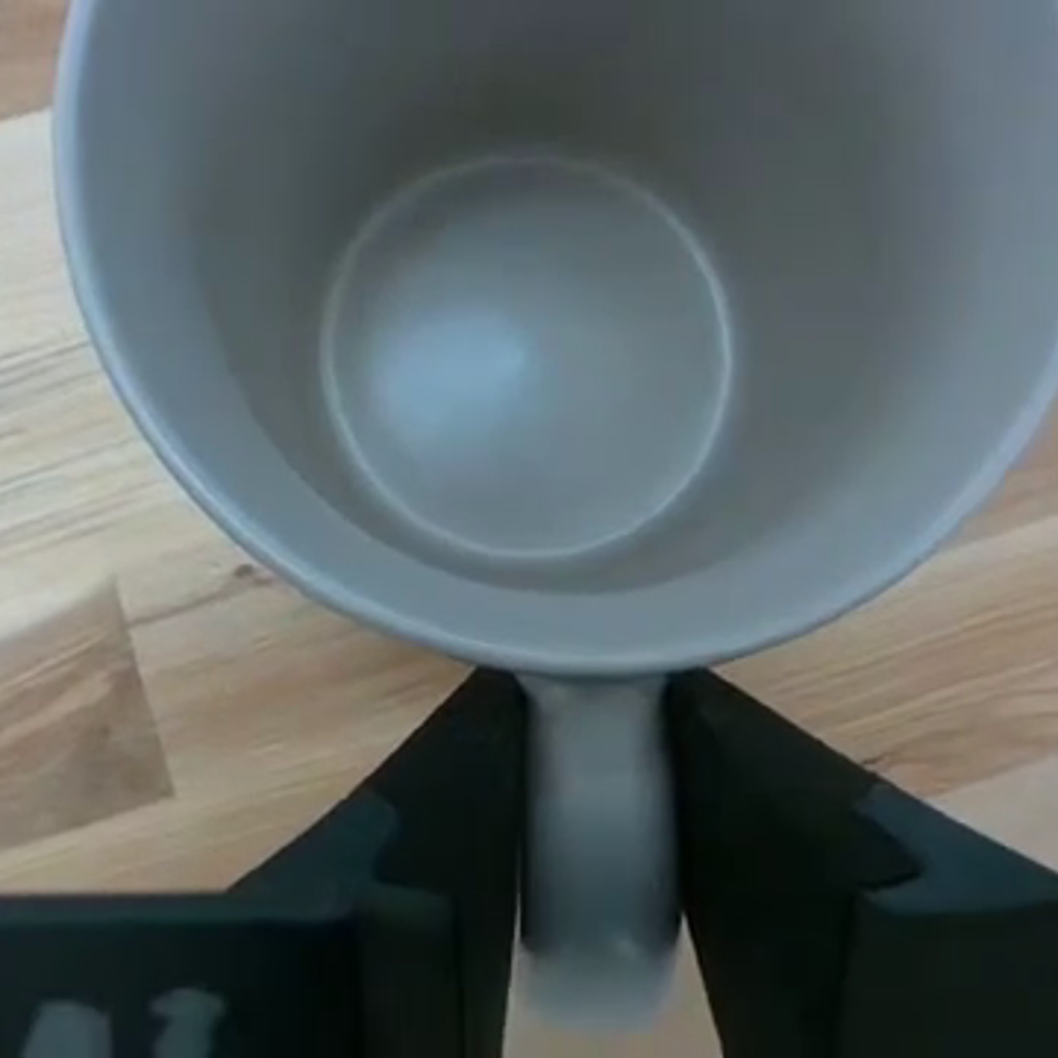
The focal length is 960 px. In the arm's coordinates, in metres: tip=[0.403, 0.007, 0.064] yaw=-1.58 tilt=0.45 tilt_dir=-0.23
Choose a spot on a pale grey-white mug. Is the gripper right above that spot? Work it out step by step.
Pale grey-white mug: pixel (577, 295)
Where the gripper would land: (585, 705)
Error right in the image ≈ 0.005 m
Error up in the image ≈ 0.059 m
Image right, in the arm's axes = (cos(yaw), sin(yaw)) = (cos(-1.58), sin(-1.58)) = (-0.009, -1.000)
Image up, in the arm's axes = (-sin(yaw), cos(yaw)) = (1.000, -0.009)
Move = error right × image right + error up × image up = 0.005 × (-0.009, -1.000) + 0.059 × (1.000, -0.009) = (0.059, -0.006) m
New position = tip + move = (0.403, 0.007) + (0.059, -0.006) = (0.462, 0.001) m
Distance to move = √(0.059² + (-0.006)²) = 0.059 m
Lined up (within 0.02 m)? 0.059 ≥ 0.02, so no
